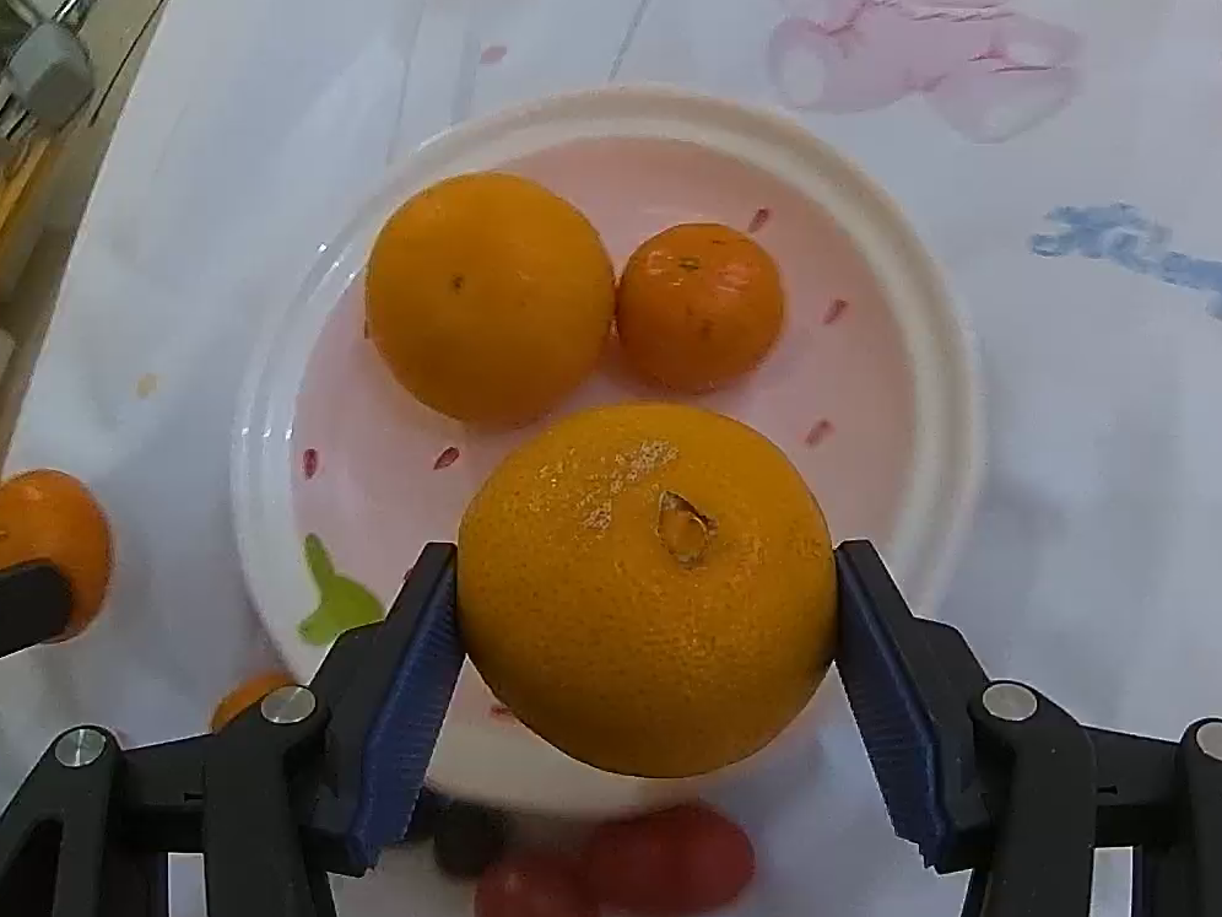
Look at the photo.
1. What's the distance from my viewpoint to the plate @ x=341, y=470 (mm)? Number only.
204
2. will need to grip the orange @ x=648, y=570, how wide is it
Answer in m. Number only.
0.055
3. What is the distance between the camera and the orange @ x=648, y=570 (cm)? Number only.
9.8
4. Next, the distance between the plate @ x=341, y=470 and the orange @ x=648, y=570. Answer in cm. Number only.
13.8
